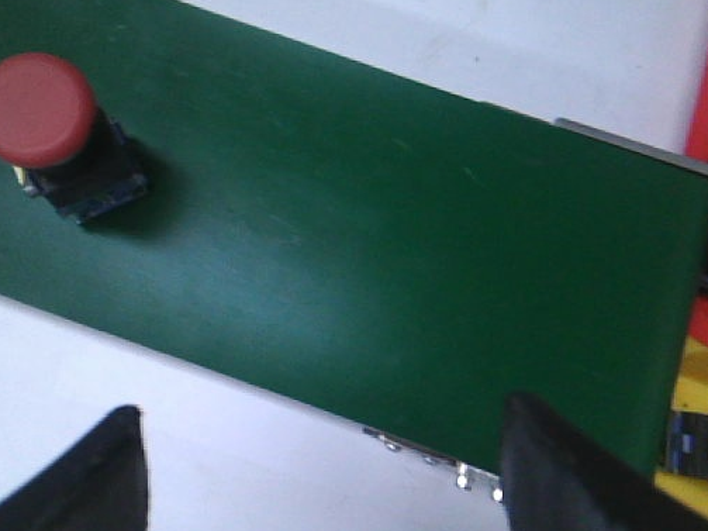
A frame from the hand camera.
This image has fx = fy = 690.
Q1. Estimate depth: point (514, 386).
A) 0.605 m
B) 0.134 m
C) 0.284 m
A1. C) 0.284 m

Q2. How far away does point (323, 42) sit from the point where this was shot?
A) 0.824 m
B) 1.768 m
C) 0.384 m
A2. C) 0.384 m

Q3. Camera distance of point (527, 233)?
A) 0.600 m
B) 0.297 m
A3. B) 0.297 m

